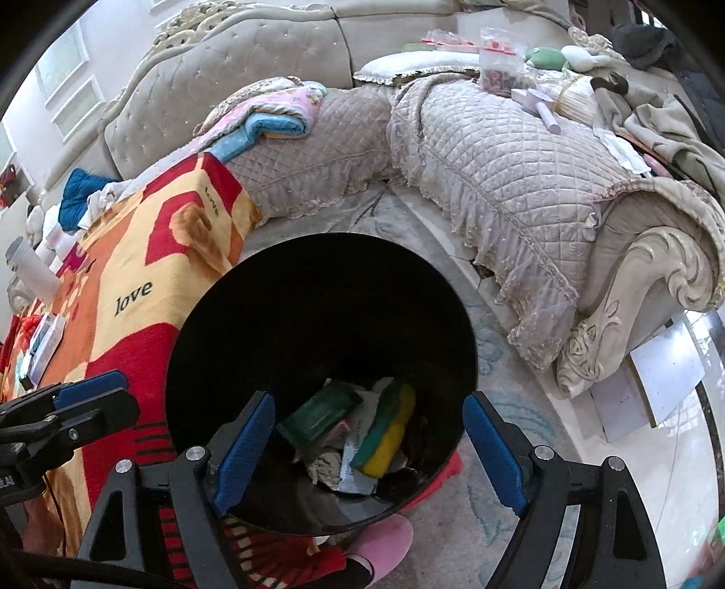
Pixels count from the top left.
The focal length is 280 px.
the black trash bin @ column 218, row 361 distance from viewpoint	8 inches
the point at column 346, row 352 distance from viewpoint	12 inches
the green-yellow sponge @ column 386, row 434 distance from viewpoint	10 inches
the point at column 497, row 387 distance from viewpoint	23 inches
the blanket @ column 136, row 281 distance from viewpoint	8 inches
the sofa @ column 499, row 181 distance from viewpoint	19 inches
